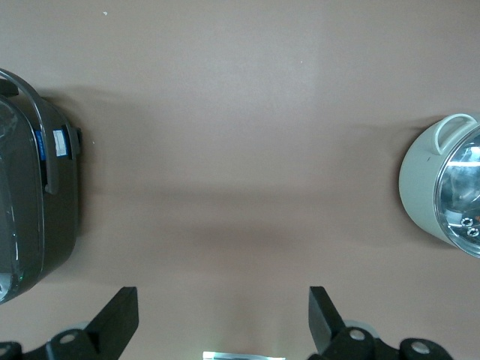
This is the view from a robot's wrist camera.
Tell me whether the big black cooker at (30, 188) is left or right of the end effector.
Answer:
left
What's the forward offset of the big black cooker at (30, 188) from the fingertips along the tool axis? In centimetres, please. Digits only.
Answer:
26.9
